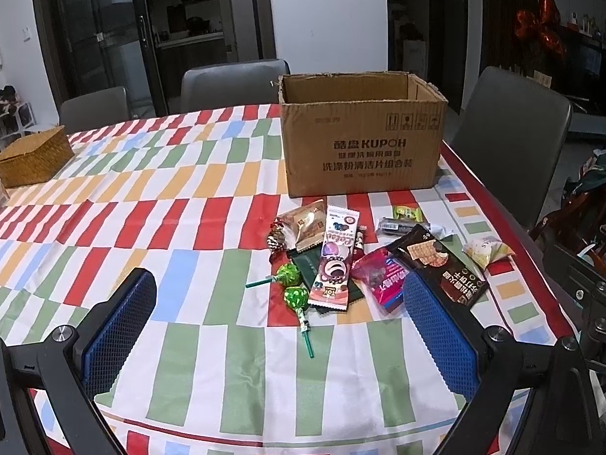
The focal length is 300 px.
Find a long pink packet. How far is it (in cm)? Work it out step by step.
Pixel: (335, 259)
Edges: (320, 255), (352, 262)
Span in the image = √((352 − 320)² + (262 − 255)²) = 33 px
Physical span ≈ 3.5 cm
Distance from the camera = focal length × physical span ÷ span in the image = 300 × 3.5 ÷ 33 = 31.8 cm
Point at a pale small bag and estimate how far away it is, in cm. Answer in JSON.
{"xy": [489, 249], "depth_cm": 28.1}
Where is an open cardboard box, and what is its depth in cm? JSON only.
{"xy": [364, 134], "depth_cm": 38.2}
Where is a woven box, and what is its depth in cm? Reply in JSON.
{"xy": [35, 156], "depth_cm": 56.0}
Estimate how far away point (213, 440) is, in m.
0.176
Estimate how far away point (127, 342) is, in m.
0.078
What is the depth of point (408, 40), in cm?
303.8
